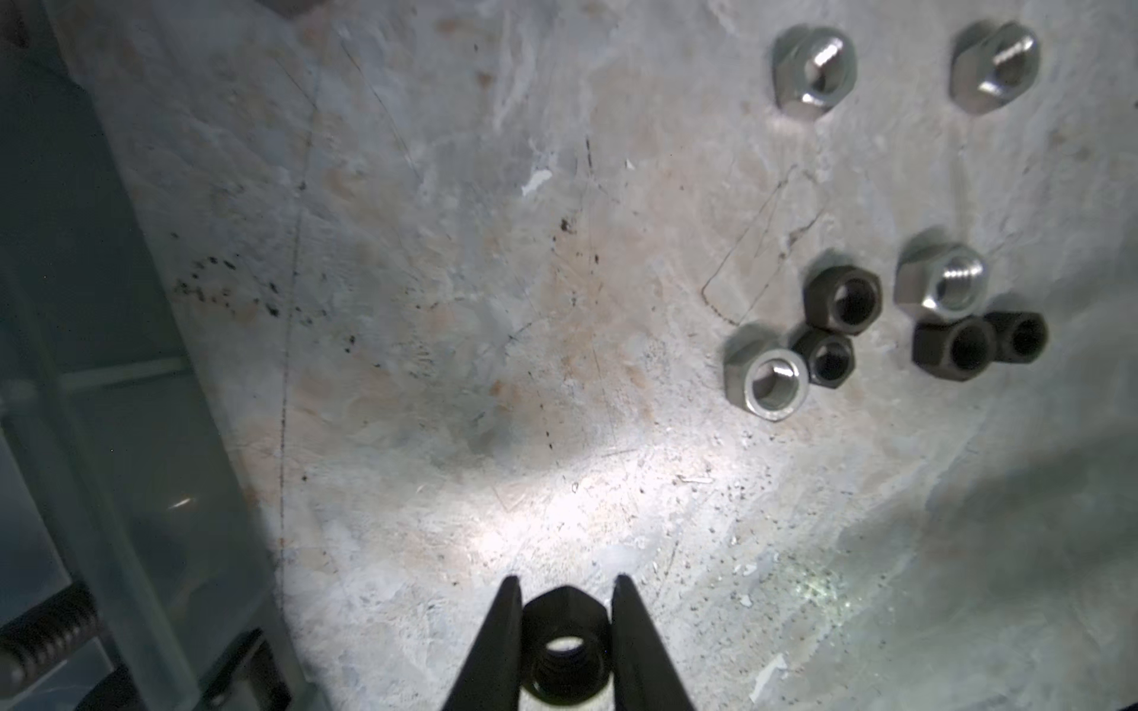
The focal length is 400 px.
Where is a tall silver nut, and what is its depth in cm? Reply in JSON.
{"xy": [997, 65], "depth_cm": 13.3}
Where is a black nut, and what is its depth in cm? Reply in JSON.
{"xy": [843, 292], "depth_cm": 14.5}
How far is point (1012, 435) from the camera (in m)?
0.16
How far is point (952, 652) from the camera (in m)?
0.17
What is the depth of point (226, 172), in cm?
12.4
